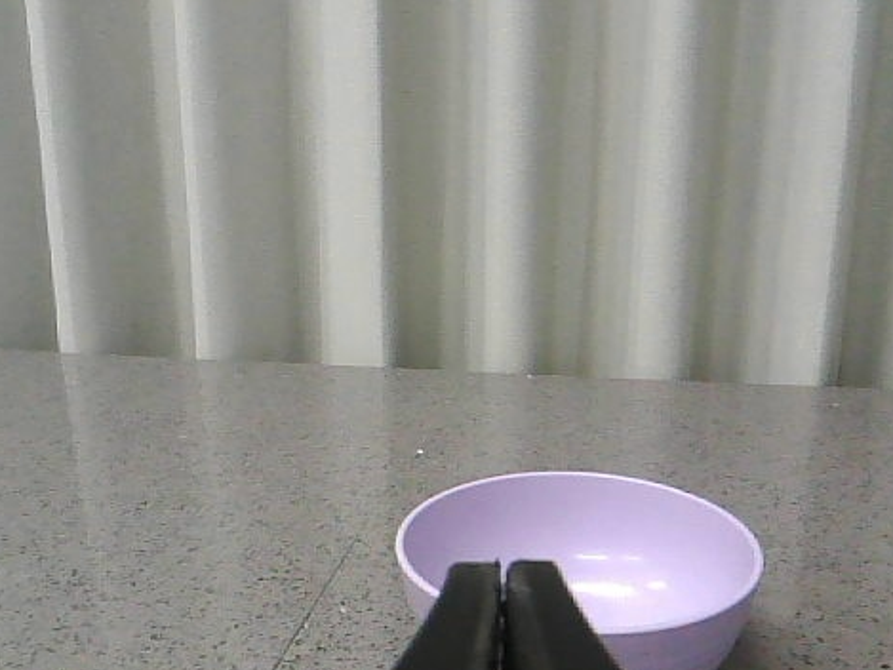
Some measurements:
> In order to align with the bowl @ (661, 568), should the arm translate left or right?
right
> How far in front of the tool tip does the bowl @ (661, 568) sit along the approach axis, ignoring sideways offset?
about 23.2cm
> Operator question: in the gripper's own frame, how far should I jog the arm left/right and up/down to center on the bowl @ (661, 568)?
right: 6.6cm and down: 13.4cm
